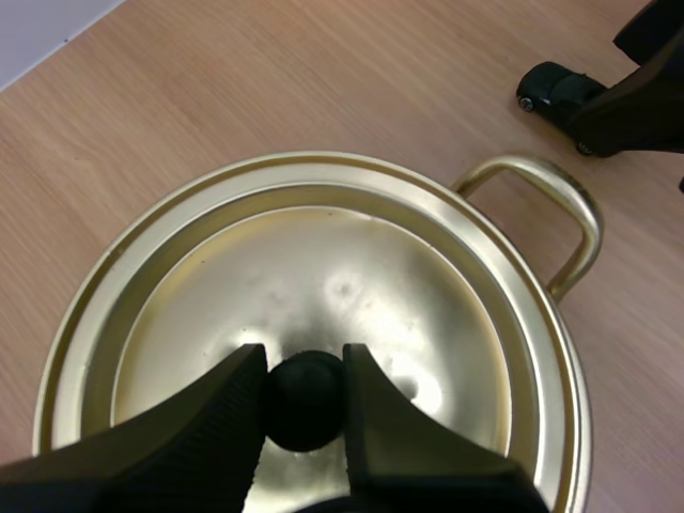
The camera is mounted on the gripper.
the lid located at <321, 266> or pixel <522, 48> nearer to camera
Pretty sure it's the lid located at <321, 266>.

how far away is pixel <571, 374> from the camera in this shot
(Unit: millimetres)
It's about 139 millimetres away.

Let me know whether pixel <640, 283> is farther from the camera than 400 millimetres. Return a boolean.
false

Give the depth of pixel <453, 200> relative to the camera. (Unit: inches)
Looks like 6.0 inches.

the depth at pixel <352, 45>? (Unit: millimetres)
Estimated at 264 millimetres.

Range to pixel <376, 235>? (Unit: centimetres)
Its depth is about 15.8 centimetres.

